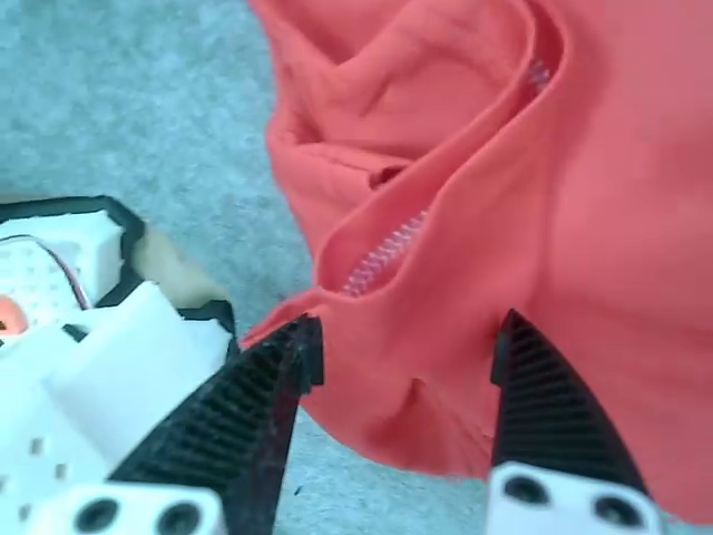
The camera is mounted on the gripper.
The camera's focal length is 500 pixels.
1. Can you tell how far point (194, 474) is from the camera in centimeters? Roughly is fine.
8
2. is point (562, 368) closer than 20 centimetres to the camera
yes
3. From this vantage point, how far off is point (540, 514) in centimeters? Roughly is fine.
7
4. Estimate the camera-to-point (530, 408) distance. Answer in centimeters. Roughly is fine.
10
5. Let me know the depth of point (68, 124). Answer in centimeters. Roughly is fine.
16
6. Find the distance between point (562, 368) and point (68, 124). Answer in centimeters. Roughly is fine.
16
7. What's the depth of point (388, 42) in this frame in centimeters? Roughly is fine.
12
